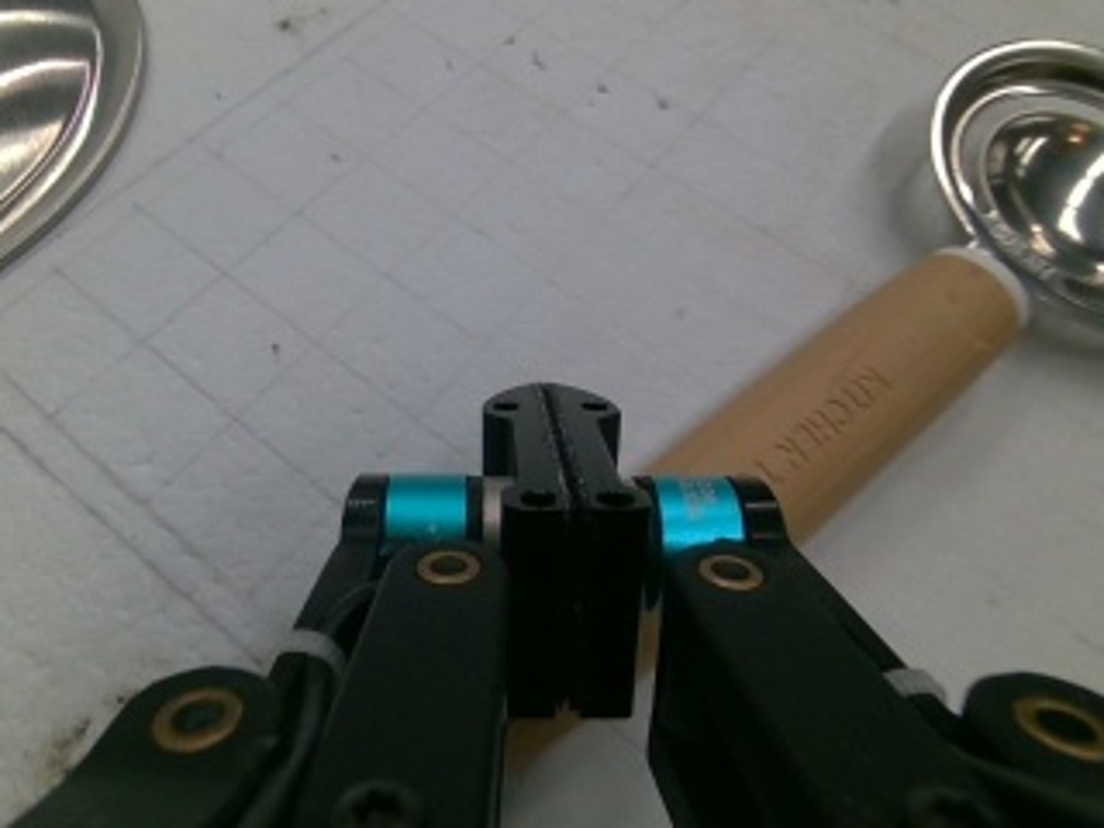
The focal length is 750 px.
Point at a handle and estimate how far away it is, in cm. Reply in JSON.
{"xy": [809, 429], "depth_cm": 11.5}
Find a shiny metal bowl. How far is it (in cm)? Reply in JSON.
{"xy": [1064, 129], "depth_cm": 16.0}
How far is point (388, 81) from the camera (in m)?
0.17
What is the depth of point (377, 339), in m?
0.14
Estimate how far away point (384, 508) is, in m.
0.08
